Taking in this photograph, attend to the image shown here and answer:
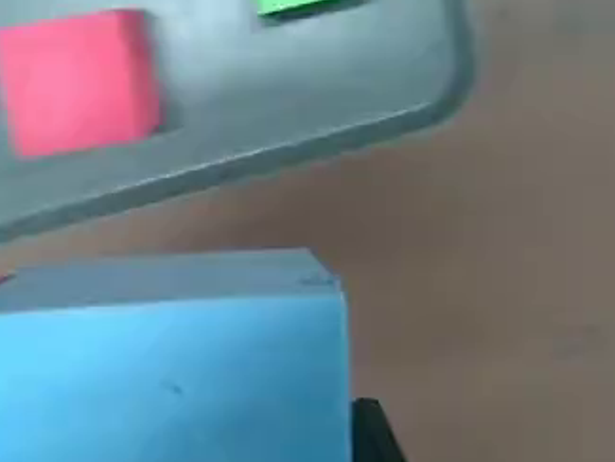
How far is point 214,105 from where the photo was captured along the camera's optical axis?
0.385 m

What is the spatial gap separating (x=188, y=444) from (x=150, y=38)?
302 millimetres

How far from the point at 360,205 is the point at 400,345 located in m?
0.086

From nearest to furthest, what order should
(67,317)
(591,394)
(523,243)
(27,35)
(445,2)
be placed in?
1. (67,317)
2. (27,35)
3. (445,2)
4. (523,243)
5. (591,394)

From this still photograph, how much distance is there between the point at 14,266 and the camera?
1.318 ft

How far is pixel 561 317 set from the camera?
43.3 cm

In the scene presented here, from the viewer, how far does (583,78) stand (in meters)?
0.396

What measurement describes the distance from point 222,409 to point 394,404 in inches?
13.78

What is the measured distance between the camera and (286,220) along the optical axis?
0.406 m

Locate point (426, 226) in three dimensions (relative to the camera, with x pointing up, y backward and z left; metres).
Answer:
(0.003, -0.412, -0.064)

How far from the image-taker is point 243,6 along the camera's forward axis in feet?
1.221

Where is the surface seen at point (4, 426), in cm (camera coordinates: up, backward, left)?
(-2.8, -10.2, 4.3)

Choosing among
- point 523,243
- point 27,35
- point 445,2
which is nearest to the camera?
point 27,35

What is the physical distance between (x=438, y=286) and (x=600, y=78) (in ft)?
0.458

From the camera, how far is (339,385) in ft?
0.351

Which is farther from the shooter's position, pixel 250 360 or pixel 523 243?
pixel 523 243

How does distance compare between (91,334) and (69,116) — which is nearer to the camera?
(91,334)

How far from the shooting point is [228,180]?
1.301ft

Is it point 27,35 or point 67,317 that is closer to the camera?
point 67,317

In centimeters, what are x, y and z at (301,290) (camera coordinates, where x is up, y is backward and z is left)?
(-0.9, -10.9, 0.1)

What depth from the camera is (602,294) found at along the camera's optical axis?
43.1 centimetres

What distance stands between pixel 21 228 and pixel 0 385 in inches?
12.50

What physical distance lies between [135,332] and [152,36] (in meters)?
0.298
